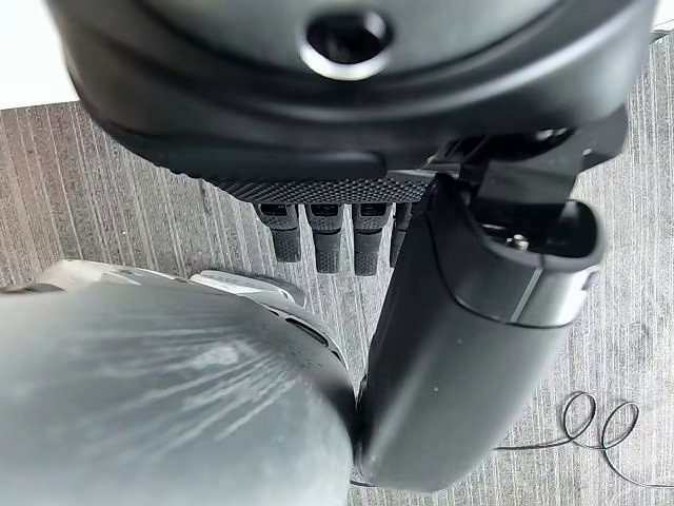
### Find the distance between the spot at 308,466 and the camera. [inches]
3.0

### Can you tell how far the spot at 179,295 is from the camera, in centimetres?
9.8

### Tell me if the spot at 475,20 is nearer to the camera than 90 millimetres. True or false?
True

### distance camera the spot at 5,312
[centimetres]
6.4

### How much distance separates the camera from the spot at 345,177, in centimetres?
6.0

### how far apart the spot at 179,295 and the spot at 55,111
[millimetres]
626

